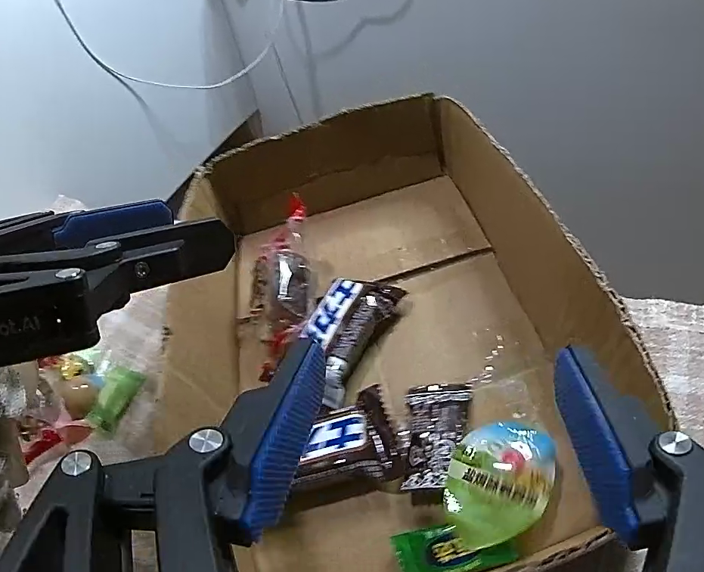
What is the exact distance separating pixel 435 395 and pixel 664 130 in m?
0.514

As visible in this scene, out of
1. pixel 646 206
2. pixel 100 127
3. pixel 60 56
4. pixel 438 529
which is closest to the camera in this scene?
pixel 438 529

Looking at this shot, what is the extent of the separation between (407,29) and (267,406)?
0.580 m

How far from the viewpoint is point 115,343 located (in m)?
0.289

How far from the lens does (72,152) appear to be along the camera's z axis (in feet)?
1.605

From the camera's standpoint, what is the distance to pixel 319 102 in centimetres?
70.0

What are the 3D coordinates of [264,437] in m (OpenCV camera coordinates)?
(-0.018, 0.030, 0.088)

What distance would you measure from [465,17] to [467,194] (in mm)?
358

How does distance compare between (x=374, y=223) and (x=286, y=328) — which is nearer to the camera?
(x=286, y=328)

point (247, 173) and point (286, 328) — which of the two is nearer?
point (286, 328)

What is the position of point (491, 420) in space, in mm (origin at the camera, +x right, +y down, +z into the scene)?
(57, 58, 187)

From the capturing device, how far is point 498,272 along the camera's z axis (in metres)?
0.243

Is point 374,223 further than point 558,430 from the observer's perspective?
Yes

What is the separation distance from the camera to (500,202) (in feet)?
0.740

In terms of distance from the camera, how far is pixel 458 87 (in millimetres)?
574

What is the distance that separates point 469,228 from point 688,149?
0.441 m

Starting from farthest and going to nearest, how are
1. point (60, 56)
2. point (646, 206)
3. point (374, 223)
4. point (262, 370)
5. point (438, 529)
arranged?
point (646, 206) → point (60, 56) → point (374, 223) → point (262, 370) → point (438, 529)

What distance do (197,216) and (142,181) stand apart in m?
0.407

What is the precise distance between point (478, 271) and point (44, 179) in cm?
50.5

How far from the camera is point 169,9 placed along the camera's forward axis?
1.792 feet

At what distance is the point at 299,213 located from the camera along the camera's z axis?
25.1cm

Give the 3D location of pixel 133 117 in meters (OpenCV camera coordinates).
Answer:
(-0.307, -0.215, 0.558)

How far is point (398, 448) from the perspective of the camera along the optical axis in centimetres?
17.6
